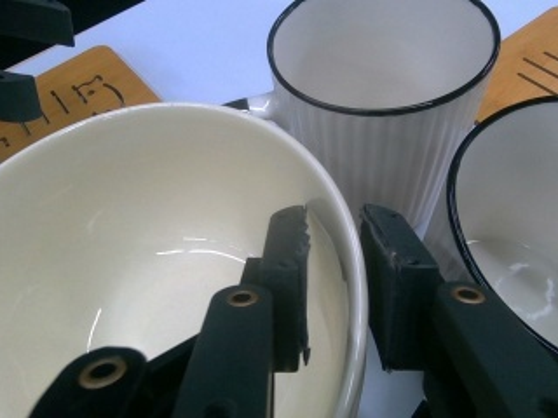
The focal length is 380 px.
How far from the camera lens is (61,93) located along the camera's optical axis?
302 millimetres

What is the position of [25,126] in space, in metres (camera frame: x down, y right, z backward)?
(-0.061, -0.186, -0.287)

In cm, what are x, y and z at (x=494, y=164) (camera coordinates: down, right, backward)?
(-1.6, 7.7, -13.1)

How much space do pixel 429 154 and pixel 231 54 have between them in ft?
0.724

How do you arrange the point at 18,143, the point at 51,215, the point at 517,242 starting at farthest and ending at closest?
the point at 18,143
the point at 517,242
the point at 51,215

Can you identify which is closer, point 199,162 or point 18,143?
point 199,162

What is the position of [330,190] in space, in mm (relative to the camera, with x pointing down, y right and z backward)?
(-4, 12, -91)

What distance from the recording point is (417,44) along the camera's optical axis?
17.8cm

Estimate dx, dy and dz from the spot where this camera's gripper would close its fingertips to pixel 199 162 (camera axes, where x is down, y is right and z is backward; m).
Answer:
(-0.024, -0.041, -0.016)

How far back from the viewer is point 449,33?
0.530 ft

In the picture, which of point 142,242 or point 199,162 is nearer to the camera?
point 199,162

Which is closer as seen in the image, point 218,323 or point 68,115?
point 218,323

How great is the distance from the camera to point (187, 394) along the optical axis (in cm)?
5.0

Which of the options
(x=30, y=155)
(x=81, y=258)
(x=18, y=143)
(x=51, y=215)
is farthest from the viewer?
(x=18, y=143)

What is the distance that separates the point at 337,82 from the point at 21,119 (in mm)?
158

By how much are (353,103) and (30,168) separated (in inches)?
6.61

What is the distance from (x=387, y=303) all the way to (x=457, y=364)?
2.1cm

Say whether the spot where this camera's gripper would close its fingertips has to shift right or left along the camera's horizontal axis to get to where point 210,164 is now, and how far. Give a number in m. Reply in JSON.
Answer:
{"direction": "left", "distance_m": 0.038}

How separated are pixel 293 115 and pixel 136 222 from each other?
0.243ft

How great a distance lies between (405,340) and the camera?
7.2 cm

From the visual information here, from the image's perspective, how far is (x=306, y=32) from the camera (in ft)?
0.559

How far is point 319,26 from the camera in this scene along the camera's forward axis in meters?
0.173

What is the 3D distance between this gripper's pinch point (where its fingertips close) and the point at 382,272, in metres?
0.036

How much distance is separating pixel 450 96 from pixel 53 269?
0.489 ft

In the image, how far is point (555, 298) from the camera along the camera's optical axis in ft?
0.530

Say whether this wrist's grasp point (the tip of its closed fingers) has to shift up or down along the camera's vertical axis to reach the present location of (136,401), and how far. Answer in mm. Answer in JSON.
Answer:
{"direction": "down", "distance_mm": 19}

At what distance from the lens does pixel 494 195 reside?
15.1cm
